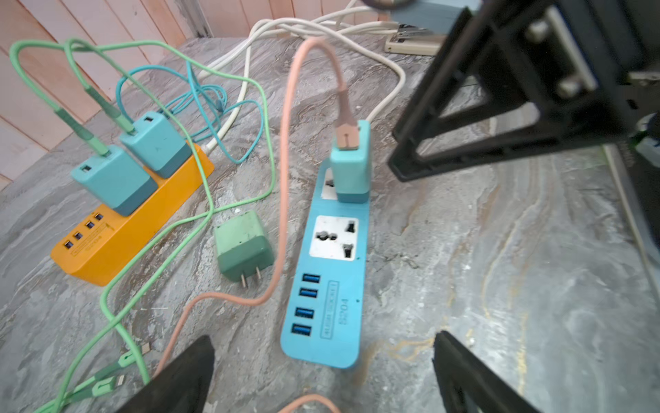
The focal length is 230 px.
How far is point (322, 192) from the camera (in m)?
0.196
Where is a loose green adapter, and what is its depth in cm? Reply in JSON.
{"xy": [242, 246], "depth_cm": 18.4}
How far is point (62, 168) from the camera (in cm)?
32.8
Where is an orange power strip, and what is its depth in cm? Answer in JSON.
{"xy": [117, 239], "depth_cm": 20.7}
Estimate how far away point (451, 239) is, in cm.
19.0
